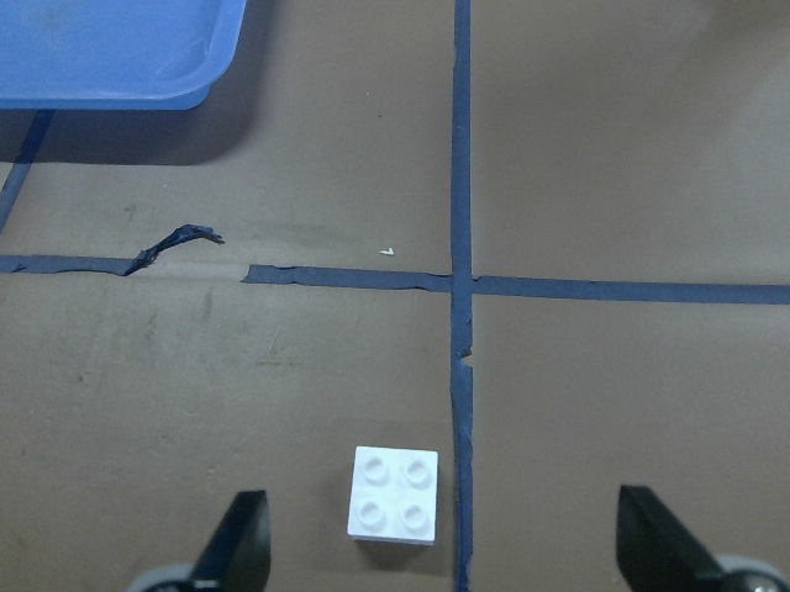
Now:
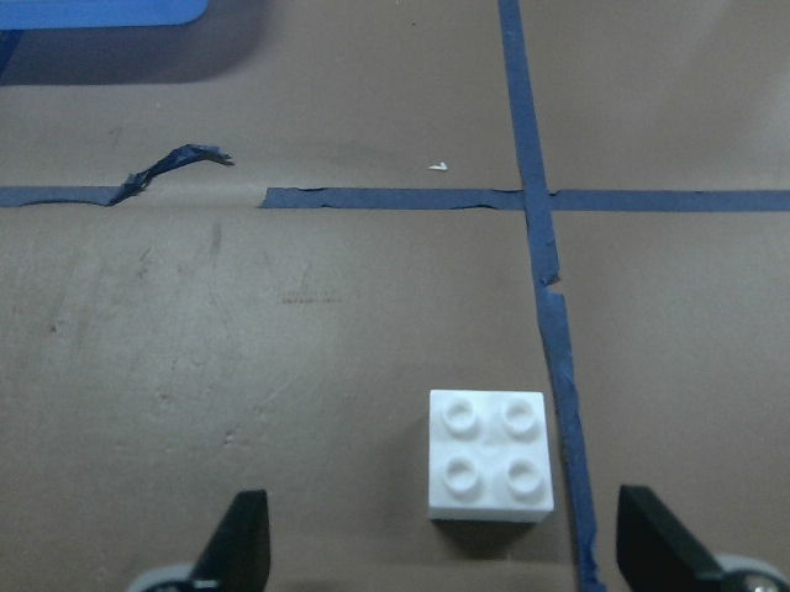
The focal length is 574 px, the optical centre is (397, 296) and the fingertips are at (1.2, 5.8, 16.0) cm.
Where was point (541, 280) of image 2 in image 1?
[456, 354]
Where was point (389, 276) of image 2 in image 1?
[339, 345]
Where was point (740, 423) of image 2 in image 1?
[590, 476]
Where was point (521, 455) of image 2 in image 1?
[415, 499]
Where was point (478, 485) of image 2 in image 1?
[382, 520]
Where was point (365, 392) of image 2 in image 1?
[314, 440]
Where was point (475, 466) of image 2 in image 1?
[381, 506]
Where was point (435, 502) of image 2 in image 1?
[351, 531]
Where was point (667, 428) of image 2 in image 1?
[535, 478]
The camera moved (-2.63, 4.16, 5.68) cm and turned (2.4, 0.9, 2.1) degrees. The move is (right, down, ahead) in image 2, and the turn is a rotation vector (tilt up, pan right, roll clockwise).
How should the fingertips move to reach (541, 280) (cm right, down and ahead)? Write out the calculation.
Match in image 1: (456, 354)
Lens distortion: small
With the camera's turn undone = (456, 354) rotated by (-2.4, -0.9, -2.1) degrees = (450, 376)
Disparity in y = 376 - 280 = 96 px
Pixels from centre = 376 - 296 = 80 px
Depth = (focal length × move down - pixels from centre × move ahead) / disparity = (574 × 4.16 - 80 × 5.68) / 96 = (2387.84 - 454.4) / 96 = 1933.44 / 96 = 20.1 cm
Right of the camera = (x - centre x) × depth / focal length = (541 - 397) × 20.1 / 574 = 5.0 cm
Down from the camera = (y - centre y) × depth / focal length = (280 - 296) × 20.1 / 574 = -0.6 cm
From the fingertips = (right, down, depth) - fingertips = (5.0, -0.6, 20.1) - (1.2, 5.8, 16.0) = (3.8, -6.4, 4.1) cm
Between the fingers? no
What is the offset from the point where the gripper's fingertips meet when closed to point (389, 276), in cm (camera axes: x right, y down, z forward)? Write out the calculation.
Match in image 1: (339, 345)
Lens distortion: small
With the camera's turn undone = (339, 345) rotated by (-2.4, -0.9, -2.1) degrees = (332, 372)
Disparity in y = 372 - 276 = 96 px
Pixels from centre = 372 - 296 = 76 px
Depth = (focal length × move down - pixels from centre × move ahead) / disparity = (574 × 4.16 - 76 × 5.68) / 96 = (2387.84 - 431.68) / 96 = 1956.16 / 96 = 20.4 cm
Right of the camera = (x - centre x) × depth / focal length = (389 - 397) × 20.4 / 574 = -0.3 cm
Down from the camera = (y - centre y) × depth / focal length = (276 - 296) × 20.4 / 574 = -0.7 cm
From the fingertips = (right, down, depth) - fingertips = (-0.3, -0.7, 20.4) - (1.2, 5.8, 16.0) = (-1.5, -6.5, 4.4) cm
Between the fingers? no
